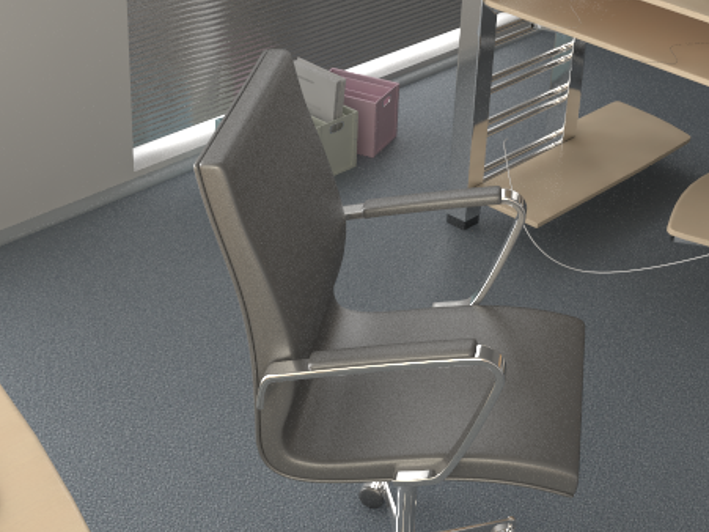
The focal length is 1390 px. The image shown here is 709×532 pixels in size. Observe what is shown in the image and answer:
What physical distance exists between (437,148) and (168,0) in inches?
39.4

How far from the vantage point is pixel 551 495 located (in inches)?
123

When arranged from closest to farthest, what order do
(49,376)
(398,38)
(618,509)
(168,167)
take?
(618,509), (49,376), (168,167), (398,38)

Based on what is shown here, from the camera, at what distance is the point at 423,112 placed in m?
4.82

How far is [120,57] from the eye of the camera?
159 inches

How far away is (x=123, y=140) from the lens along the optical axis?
418 centimetres

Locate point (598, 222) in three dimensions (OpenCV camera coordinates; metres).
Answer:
(0.74, -0.13, 4.19)

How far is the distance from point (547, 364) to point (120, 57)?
1.94 meters

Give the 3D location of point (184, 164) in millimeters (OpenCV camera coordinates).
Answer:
(-521, -316, 4376)

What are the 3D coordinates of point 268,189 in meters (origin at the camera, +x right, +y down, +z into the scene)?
(-0.14, -0.13, 2.34)

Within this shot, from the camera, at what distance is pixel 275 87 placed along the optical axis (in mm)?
2456

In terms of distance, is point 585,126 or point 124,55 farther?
point 585,126

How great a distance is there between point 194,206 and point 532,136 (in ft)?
3.97

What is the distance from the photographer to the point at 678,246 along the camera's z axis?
4.08 metres

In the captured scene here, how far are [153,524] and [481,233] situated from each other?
58.5 inches

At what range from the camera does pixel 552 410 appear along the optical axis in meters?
2.49

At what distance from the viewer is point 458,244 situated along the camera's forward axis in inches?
159

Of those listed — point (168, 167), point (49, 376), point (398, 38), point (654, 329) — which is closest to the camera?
point (49, 376)

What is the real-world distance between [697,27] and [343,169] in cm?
128

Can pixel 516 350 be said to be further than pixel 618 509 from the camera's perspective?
No

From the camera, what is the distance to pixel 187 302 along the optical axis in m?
3.75

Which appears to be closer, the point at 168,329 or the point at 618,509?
the point at 618,509

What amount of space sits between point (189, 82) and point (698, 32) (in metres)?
1.62
